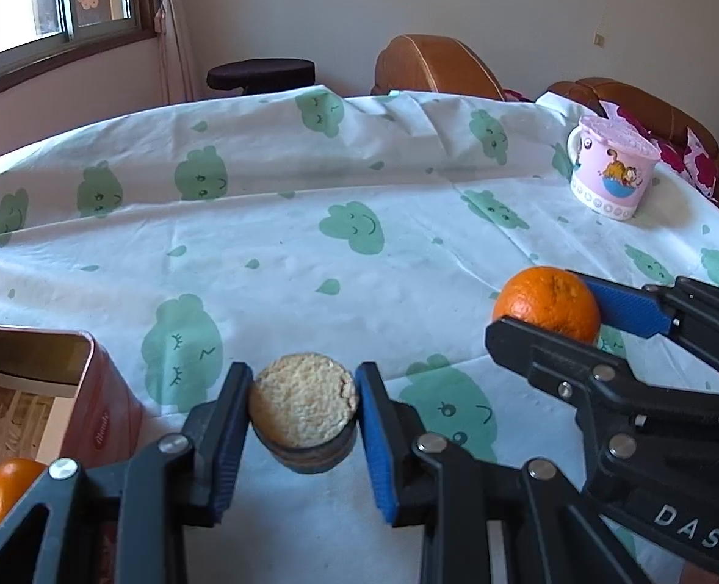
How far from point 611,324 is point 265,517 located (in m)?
0.158

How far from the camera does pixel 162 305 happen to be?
18.7 centimetres

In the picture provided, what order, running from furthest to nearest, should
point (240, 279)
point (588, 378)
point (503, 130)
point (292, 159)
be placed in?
point (503, 130), point (292, 159), point (240, 279), point (588, 378)

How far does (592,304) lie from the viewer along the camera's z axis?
12.3 centimetres

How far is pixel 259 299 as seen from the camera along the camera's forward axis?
19.9cm

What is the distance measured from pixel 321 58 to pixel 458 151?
216.6 centimetres

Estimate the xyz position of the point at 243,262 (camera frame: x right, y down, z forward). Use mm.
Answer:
(-71, -18, 222)

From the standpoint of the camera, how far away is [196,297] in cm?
19.4

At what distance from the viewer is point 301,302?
0.202m

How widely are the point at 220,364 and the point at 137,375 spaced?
1.68 inches

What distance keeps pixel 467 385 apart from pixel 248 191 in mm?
221

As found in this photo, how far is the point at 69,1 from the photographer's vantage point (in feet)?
2.782

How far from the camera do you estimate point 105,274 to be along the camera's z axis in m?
0.199

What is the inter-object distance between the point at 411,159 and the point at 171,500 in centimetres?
31.9

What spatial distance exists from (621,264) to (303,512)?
0.306 m

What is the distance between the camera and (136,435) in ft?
0.429

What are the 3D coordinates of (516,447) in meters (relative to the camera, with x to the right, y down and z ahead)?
(0.073, 0.069, 0.148)

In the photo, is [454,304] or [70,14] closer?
[454,304]

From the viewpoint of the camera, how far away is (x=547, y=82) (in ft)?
6.866

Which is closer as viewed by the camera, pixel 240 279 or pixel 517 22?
pixel 240 279

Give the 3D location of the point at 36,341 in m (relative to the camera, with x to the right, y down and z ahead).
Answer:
(-0.134, 0.023, 0.113)

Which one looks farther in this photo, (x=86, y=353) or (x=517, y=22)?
(x=517, y=22)

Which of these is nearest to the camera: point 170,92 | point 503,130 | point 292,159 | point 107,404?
point 107,404
